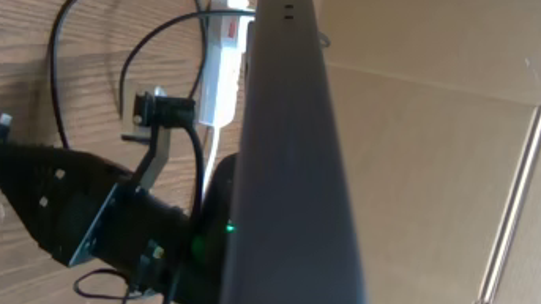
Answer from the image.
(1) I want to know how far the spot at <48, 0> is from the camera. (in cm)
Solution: 38.4 centimetres
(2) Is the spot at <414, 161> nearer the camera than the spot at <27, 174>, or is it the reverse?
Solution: the spot at <27, 174>
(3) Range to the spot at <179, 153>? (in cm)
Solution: 63.0 centimetres
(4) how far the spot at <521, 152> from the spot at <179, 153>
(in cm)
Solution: 62.9 centimetres
